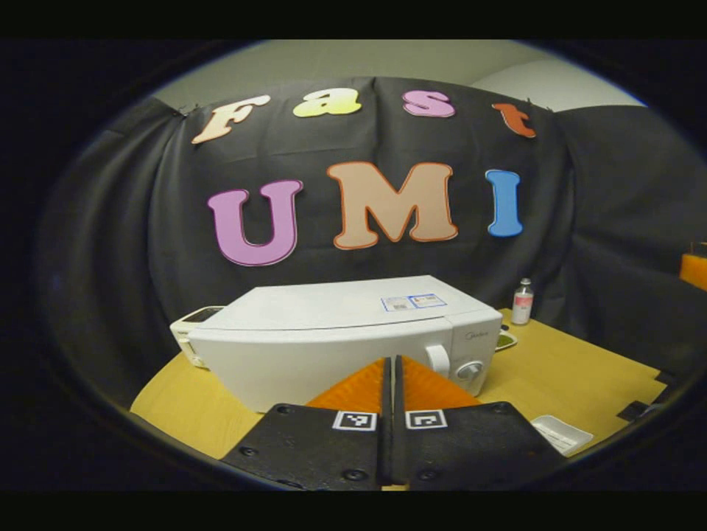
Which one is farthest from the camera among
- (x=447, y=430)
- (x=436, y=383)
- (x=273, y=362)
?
(x=273, y=362)

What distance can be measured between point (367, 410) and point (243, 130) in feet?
2.766

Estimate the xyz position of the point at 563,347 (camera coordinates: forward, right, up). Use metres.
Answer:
(0.405, 0.561, -0.258)

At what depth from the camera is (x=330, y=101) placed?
1.846 feet

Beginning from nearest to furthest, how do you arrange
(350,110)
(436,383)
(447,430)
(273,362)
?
(447,430)
(436,383)
(273,362)
(350,110)

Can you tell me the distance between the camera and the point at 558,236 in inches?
24.08

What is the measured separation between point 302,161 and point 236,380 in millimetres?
625

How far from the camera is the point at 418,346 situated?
0.229m

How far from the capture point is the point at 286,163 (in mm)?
612

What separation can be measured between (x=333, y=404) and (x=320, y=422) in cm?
2.1

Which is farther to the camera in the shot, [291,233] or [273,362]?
[291,233]

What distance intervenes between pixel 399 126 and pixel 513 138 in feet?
1.404

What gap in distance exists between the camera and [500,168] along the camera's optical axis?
2.000 ft

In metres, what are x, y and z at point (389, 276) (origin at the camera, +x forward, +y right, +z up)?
(0.693, 0.106, -0.039)

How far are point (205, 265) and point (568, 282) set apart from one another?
1.344 m

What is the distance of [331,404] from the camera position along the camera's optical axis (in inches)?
3.45

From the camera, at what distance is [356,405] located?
86 millimetres

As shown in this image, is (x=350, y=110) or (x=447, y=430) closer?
(x=447, y=430)

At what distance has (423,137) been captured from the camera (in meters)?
0.615

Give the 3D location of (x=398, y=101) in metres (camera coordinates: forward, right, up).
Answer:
(0.593, 0.121, 0.627)

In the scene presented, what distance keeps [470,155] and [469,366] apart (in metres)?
0.705

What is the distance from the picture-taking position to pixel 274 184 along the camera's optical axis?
620 mm

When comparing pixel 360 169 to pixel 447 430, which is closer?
pixel 447 430
